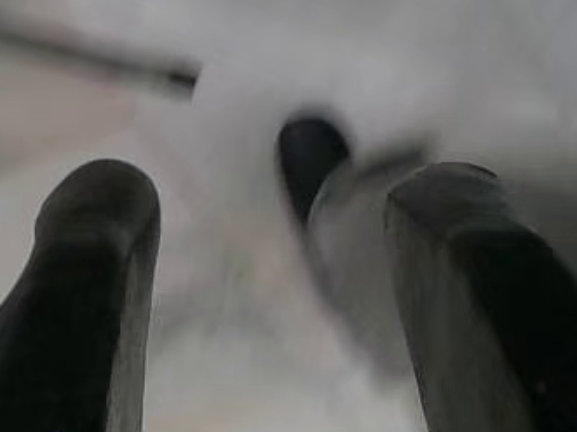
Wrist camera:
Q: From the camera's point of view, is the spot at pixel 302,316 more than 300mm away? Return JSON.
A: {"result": true}
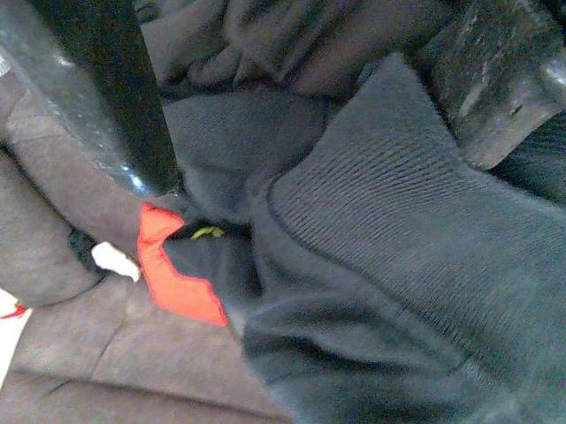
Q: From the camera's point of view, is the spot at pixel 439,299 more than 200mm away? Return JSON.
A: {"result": false}
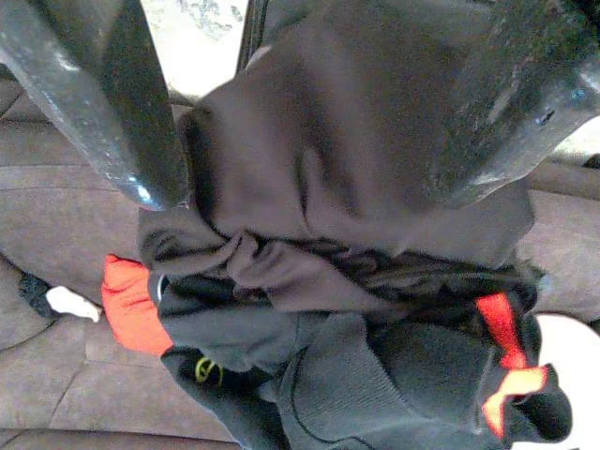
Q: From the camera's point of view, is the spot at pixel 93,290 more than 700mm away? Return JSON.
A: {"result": true}
